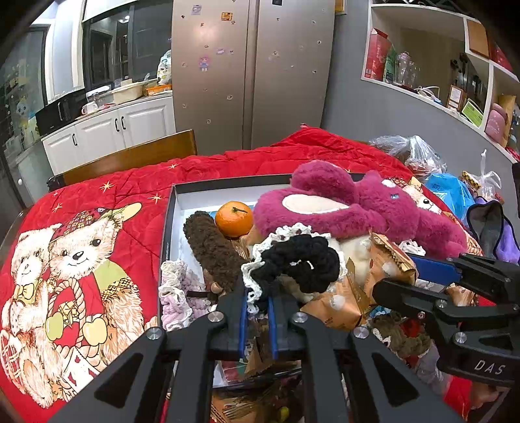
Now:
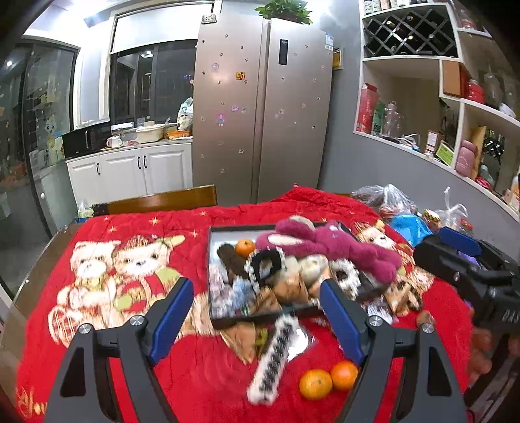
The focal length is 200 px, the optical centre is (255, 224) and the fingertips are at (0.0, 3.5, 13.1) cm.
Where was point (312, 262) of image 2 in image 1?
[365, 249]
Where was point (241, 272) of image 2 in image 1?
[227, 274]
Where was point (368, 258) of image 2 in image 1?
[442, 237]
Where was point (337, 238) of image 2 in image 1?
[400, 200]
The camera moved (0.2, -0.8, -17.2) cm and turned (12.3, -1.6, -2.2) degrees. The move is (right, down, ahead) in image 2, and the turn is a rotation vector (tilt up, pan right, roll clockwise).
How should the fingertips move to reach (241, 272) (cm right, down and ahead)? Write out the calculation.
Match in image 1: (227, 274)
Lens distortion: small
With the camera's turn undone = (227, 274) rotated by (-12.3, 1.6, 2.2) degrees = (228, 322)
Disparity in y = 322 - 272 = 50 px
Pixels from centre = 322 - 224 = 98 px
Depth = (focal length * move down - pixels from centre * move ahead) / disparity = (200 * (-0.8) - 98 * (-17.2)) / 50 = (-160 - (-1685.6)) / 50 = 1525.6 / 50 = 30.5 cm
Right of the camera: about -2.2 cm
Down from the camera: about 7.5 cm
Offset = (right, down, depth) - fingertips = (-2.2, 7.5, 30.5) - (0.0, 3.5, 13.1) = (-2.2, 4.0, 17.4) cm
If I closed now, would that point be between the fingertips? no
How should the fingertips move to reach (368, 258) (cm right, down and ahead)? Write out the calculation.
Match in image 1: (442, 237)
Lens distortion: too large to triangulate
Estimated depth: about 29.9 cm
Right of the camera: about 19.2 cm
Down from the camera: about 5.7 cm
Offset = (right, down, depth) - fingertips = (19.2, 5.7, 29.9) - (0.0, 3.5, 13.1) = (19.2, 2.2, 16.8) cm
If I closed now, would that point be between the fingertips? no
